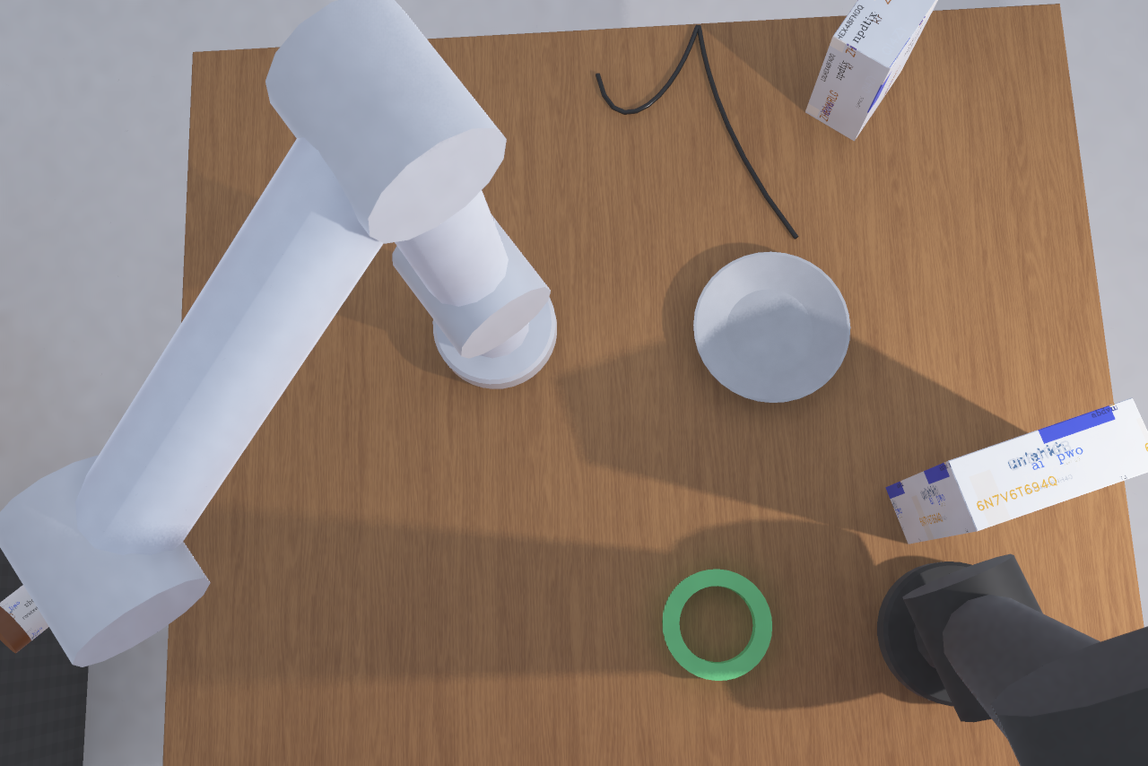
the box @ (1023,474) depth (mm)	888
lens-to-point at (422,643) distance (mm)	1103
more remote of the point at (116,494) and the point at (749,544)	point at (749,544)
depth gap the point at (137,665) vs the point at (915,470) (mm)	899
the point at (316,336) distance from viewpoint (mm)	678
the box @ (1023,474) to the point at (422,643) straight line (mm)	606
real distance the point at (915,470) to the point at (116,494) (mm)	779
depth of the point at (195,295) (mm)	1191
